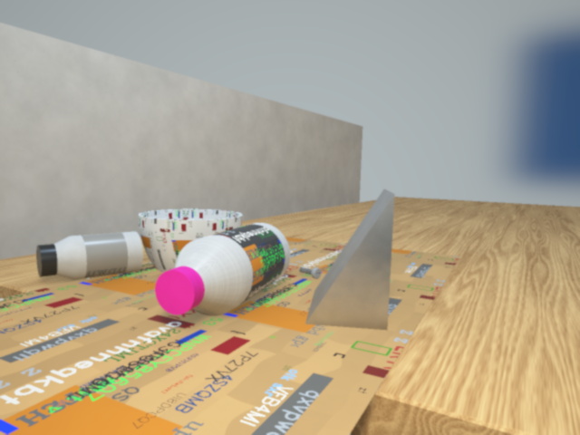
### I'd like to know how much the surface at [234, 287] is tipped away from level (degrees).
83 deg.

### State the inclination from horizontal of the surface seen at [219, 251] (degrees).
42 deg.

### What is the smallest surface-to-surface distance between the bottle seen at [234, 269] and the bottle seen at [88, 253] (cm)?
9.2 cm.

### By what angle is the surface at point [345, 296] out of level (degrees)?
90 deg.

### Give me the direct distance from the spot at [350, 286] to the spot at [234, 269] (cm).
8.4 cm.

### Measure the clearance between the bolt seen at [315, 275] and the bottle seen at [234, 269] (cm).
4.1 cm.

